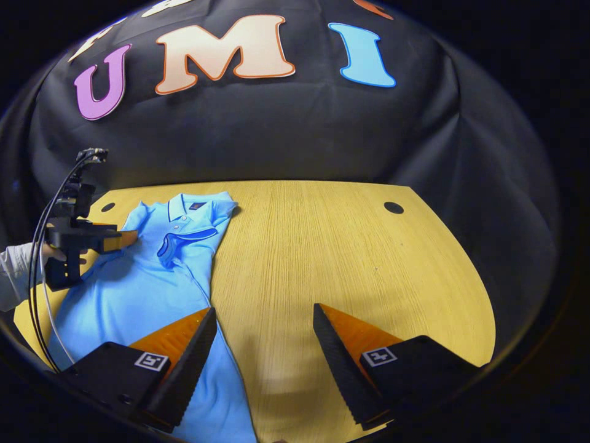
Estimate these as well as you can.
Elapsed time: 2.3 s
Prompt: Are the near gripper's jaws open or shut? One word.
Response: Open

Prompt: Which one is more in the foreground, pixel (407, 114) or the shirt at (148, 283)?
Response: The shirt at (148, 283).

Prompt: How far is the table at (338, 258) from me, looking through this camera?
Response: 0.313 m.

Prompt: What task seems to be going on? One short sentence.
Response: Two grippers seem to be handling a polo shirt, perhaps to fold it.

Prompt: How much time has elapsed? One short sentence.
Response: The elapsed time is 2.3 s.

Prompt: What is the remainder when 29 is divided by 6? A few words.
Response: The remainder is 5

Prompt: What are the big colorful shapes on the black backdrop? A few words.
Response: Large letters

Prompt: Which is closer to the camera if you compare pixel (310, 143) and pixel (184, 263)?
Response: Pixel (184, 263).

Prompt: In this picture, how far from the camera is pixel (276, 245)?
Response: 0.335 m.

